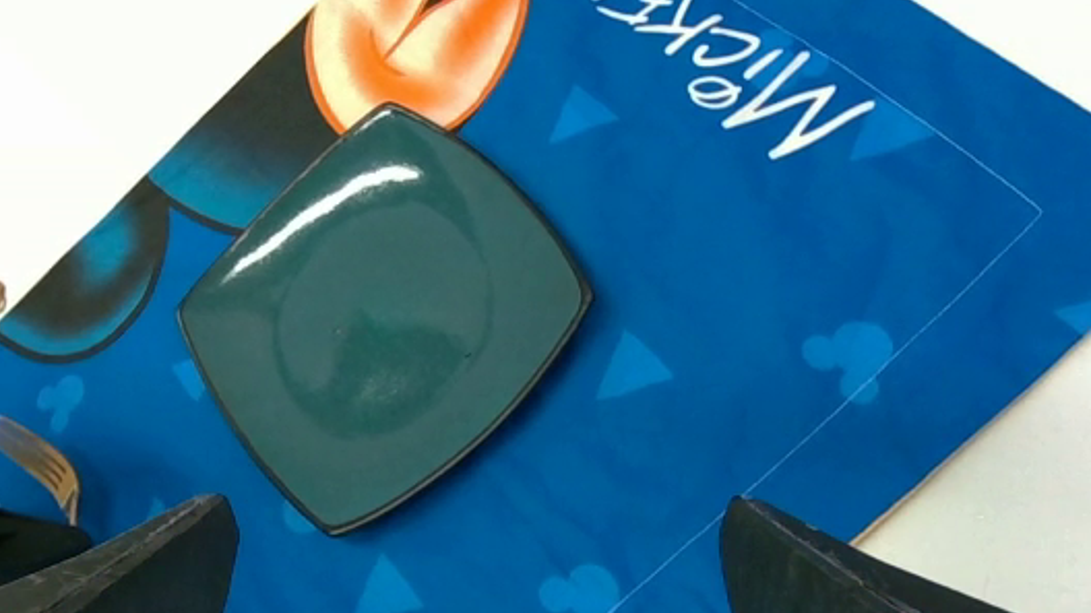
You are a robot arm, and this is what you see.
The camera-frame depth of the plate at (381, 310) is 41 centimetres.
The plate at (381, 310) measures 19 centimetres across.
